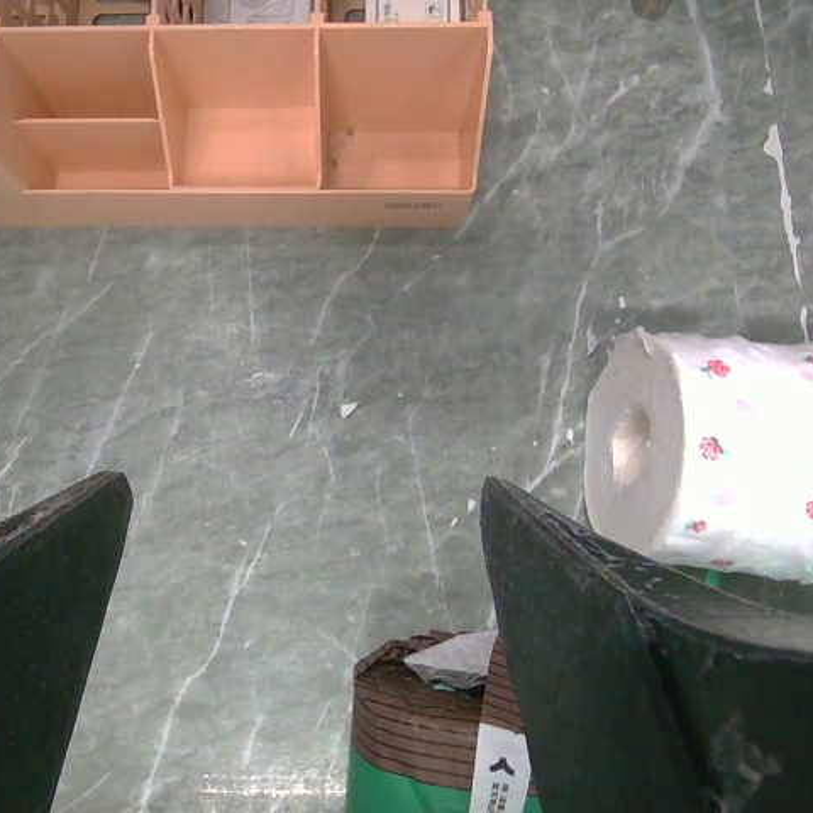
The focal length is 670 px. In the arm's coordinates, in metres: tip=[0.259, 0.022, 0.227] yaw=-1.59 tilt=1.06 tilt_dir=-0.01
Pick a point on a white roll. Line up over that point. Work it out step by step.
White roll: pixel (730, 444)
Spot straight below the gripper: (346, 522)
Gap right in the image ≈ 0.152 m
Gap up in the image ≈ 0.026 m
Image right, in the arm's axes = (cos(yaw), sin(yaw)) = (cos(-1.59), sin(-1.59)) = (-0.019, -1.000)
Image up, in the arm's axes = (-sin(yaw), cos(yaw)) = (1.000, -0.019)
Move = gap right · image right + gap up · image up = 0.152 · (-0.019, -1.000) + 0.026 · (1.000, -0.019) = (0.023, -0.152) m
New position = tip + move = (0.259, 0.022) + (0.023, -0.152) = (0.282, -0.130) m
Distance to move = √(0.023² + (-0.152)²) = 0.154 m
Lined up before moving (within 0.02 m)? 0.154 ≥ 0.02, so no
